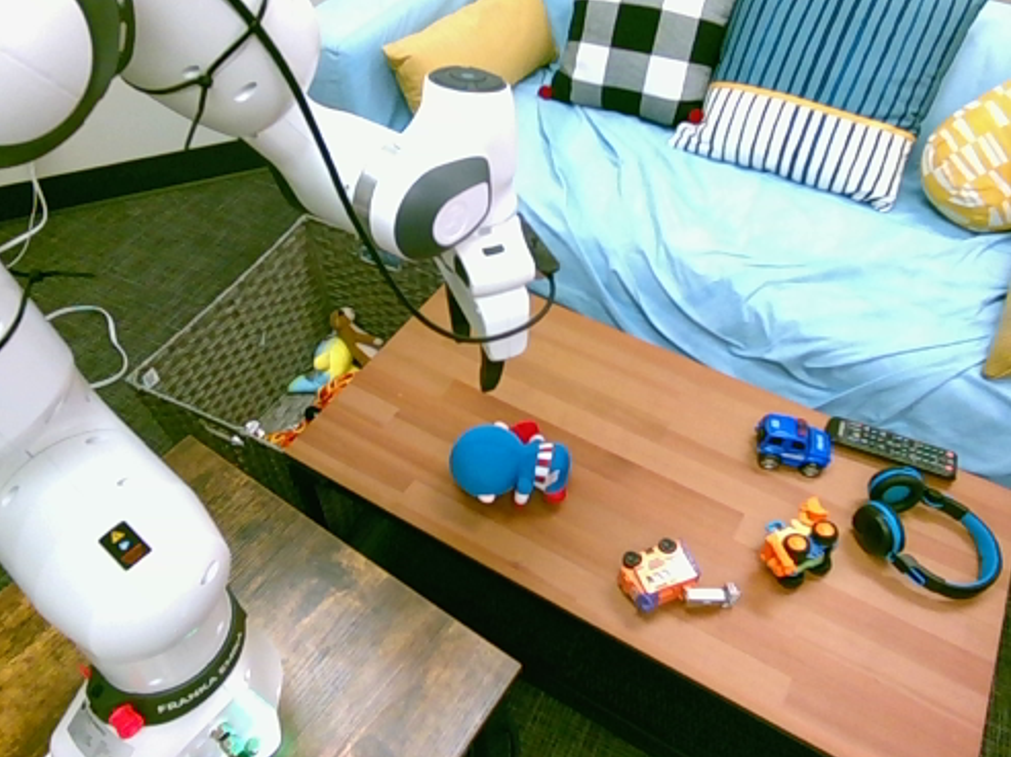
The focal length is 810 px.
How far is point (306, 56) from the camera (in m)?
0.46
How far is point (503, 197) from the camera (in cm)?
74.9
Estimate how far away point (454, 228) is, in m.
0.67
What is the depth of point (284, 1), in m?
0.45
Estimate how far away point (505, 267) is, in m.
0.75
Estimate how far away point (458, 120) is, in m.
0.67
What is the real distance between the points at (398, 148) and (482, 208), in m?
0.09
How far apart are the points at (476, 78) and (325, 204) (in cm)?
16.8
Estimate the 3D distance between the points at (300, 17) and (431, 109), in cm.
21.6
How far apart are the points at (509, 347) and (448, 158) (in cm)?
21.0
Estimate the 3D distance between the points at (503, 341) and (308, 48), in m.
0.38
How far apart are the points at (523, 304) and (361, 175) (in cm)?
20.0
